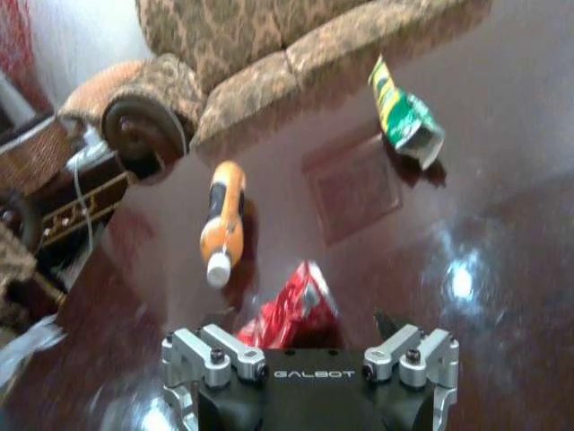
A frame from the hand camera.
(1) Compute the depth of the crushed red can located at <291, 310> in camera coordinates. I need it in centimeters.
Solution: Around 28.5 centimeters.
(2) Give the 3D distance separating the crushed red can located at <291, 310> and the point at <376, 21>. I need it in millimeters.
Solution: Estimated: 1223 millimeters.
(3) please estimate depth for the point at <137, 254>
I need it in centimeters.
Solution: I'd estimate 59.0 centimeters.
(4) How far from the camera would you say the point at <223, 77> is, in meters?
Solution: Somewhere near 1.650 meters.
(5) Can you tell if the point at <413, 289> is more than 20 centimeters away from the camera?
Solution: yep
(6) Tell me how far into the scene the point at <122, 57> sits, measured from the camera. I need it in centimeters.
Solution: 188.8 centimeters, roughly.
